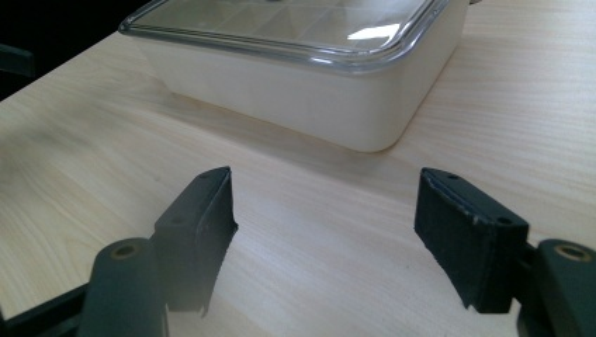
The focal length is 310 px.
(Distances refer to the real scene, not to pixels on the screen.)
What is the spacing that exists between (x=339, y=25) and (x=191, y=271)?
29.3 centimetres

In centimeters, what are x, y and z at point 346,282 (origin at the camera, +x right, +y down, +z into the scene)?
(2.8, 6.4, 17.2)

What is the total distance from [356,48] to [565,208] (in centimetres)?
14.9

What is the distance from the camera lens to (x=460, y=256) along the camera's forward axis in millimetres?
78

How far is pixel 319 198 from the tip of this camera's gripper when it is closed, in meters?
0.102

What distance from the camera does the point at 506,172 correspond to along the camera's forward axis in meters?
0.194

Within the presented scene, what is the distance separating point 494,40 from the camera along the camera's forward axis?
0.286 m

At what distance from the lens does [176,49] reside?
263 mm

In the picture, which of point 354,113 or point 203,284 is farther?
point 354,113

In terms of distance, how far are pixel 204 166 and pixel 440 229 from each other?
0.213 meters

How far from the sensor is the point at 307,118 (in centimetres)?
23.3

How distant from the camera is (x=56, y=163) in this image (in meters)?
0.320

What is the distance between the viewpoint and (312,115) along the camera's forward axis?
0.226m

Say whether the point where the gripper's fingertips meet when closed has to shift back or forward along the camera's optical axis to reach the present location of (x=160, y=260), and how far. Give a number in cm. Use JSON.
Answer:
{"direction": "back", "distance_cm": 4.3}

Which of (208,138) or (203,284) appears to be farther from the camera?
(208,138)

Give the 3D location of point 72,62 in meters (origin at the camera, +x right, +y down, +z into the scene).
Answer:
(-0.375, -0.179, 0.506)

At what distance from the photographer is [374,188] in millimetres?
208

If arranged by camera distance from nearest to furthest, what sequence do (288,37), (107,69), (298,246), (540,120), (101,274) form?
(101,274) < (298,246) < (540,120) < (288,37) < (107,69)

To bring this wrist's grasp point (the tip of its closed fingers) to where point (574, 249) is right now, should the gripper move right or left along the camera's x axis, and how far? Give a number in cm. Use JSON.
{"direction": "right", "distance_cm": 4.9}

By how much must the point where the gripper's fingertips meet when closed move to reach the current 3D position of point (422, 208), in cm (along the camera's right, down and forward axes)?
(3.1, 0.4, -1.5)

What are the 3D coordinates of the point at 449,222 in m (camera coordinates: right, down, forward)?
(0.042, 0.015, 0.083)

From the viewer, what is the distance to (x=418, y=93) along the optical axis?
22.5cm

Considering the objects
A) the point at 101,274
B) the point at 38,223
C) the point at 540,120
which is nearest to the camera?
the point at 101,274

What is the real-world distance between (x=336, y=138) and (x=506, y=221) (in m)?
0.167

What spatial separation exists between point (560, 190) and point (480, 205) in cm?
15.1

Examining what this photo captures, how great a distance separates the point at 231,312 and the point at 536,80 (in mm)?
282

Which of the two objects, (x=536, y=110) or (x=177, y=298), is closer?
(x=177, y=298)
